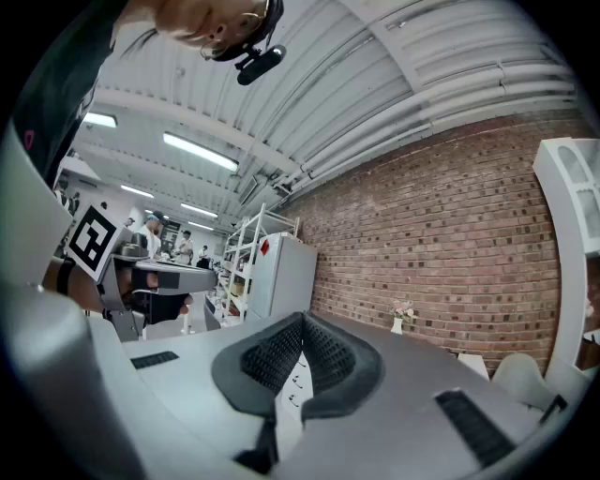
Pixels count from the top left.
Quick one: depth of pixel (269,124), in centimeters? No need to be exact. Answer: 160 cm
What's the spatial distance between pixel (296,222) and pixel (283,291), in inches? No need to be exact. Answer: 45 in
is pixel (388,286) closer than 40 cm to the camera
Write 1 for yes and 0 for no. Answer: 0
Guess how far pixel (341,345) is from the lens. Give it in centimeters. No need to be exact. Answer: 7 cm
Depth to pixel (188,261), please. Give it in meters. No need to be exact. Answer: 3.16 m
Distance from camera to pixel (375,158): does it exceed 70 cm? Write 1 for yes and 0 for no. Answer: 1
